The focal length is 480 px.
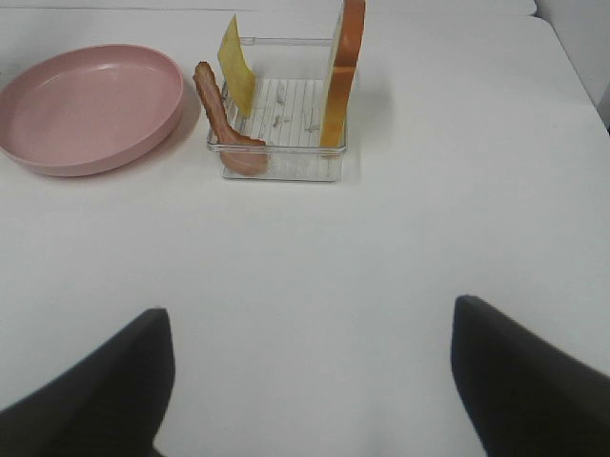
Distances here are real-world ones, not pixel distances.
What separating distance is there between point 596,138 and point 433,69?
0.198 metres

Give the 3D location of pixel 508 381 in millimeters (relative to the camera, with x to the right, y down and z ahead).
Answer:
(39, 33, 92)

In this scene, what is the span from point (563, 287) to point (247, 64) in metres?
0.414

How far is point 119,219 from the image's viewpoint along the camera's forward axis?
0.451m

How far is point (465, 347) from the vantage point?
111mm

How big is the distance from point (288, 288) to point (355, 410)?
0.360ft

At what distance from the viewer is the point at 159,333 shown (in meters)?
0.108

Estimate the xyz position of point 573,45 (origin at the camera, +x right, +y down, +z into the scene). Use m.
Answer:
(0.332, -0.205, 0.595)

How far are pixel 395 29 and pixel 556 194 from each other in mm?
326

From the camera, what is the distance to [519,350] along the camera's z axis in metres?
0.089

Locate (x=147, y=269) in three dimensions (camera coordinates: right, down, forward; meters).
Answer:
(-0.137, 0.051, 0.414)

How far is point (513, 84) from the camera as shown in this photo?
1.872 feet

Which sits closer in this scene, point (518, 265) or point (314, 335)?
point (314, 335)

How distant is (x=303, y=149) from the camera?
0.449 m

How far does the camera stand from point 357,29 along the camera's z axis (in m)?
0.412

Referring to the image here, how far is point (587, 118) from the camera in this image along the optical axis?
530 millimetres

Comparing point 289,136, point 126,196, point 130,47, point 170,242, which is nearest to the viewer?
point 170,242

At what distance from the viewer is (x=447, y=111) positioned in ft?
1.775

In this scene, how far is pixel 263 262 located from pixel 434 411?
0.585ft

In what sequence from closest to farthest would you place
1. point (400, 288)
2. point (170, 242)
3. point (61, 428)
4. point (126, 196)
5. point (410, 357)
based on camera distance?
point (61, 428)
point (410, 357)
point (400, 288)
point (170, 242)
point (126, 196)

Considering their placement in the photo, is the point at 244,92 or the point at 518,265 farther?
the point at 244,92

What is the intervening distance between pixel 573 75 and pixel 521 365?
59.9 cm

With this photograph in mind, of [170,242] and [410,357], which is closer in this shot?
[410,357]
